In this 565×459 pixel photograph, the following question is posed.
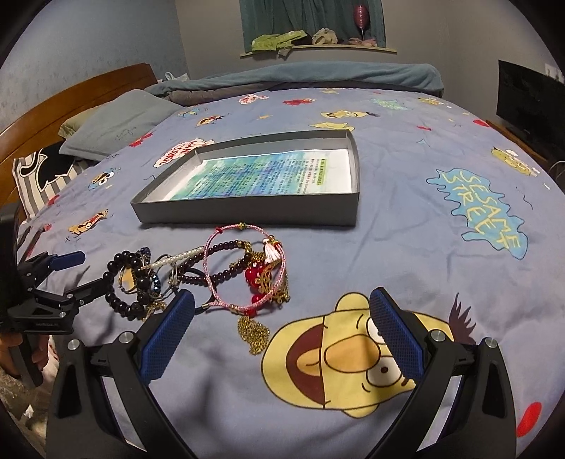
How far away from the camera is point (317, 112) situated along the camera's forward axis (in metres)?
0.555

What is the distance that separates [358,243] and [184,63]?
2.691 meters

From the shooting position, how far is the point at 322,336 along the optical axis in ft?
0.423

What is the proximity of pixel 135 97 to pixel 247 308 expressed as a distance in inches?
55.46

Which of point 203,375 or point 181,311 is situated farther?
point 203,375

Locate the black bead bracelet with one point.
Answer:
(117,304)

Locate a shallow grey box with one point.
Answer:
[247, 215]

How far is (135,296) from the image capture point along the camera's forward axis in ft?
0.628

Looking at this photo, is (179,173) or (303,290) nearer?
(303,290)

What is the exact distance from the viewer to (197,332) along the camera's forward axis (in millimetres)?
149

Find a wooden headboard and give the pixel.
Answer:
(71, 92)

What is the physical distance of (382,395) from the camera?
9.2cm

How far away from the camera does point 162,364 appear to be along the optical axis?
6.6 centimetres

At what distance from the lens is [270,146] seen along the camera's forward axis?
0.351 metres

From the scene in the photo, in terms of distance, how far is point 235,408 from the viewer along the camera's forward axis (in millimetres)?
108

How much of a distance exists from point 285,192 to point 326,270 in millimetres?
128

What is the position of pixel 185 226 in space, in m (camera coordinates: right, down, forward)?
(-0.112, -0.006, 0.244)

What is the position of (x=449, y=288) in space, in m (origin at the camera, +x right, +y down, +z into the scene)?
(0.129, 0.043, 0.124)

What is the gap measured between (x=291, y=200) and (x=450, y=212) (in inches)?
7.25

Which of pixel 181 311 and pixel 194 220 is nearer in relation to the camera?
pixel 181 311

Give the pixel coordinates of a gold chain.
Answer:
(253, 334)
